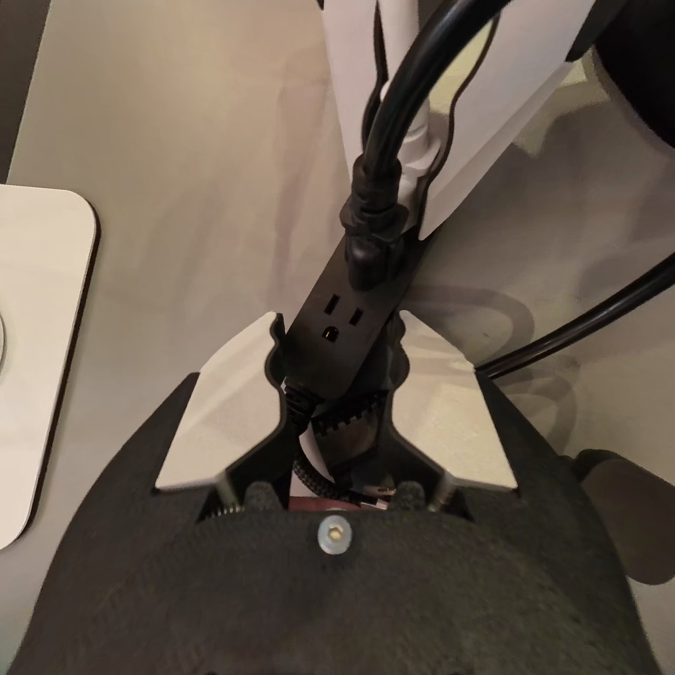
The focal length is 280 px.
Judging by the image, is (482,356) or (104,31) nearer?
(482,356)

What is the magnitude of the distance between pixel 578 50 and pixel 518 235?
94mm

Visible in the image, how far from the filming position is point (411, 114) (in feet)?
0.207

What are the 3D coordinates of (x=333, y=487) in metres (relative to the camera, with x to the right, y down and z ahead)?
(-0.002, 0.072, 0.136)

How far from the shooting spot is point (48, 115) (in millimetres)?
198

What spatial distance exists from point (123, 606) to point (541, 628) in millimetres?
60

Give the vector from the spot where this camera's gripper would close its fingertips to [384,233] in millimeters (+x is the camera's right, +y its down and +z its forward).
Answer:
(16, -24, -47)

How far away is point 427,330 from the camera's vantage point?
0.358ft

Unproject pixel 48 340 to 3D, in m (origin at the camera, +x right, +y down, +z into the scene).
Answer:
(-0.181, 0.002, 0.177)

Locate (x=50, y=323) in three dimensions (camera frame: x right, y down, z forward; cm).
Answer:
(-18.1, -0.9, 17.8)

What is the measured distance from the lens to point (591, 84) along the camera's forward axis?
15.2cm

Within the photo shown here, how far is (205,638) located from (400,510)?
0.035 metres

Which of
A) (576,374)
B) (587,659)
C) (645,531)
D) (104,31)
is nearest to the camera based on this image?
(587,659)

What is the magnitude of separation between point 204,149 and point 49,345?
0.157m

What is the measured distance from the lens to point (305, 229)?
16.7cm

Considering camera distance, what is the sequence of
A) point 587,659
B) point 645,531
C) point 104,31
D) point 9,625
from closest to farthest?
point 587,659 < point 645,531 < point 9,625 < point 104,31

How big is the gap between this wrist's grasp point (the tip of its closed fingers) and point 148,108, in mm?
195

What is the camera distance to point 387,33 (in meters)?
0.073

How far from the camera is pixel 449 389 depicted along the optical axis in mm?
83

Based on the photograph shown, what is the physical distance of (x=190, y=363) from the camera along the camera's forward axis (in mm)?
168

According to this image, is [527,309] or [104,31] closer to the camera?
[527,309]

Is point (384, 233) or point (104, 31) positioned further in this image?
point (104, 31)

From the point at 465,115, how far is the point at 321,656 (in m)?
0.124

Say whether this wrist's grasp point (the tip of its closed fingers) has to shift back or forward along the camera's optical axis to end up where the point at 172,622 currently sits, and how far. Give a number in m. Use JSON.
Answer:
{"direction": "back", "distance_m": 0.103}

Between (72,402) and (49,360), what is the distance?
0.030 metres

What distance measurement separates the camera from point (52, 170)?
0.193 metres

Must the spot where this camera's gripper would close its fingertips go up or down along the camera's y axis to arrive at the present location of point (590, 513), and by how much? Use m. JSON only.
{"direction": "down", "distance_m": 0.045}
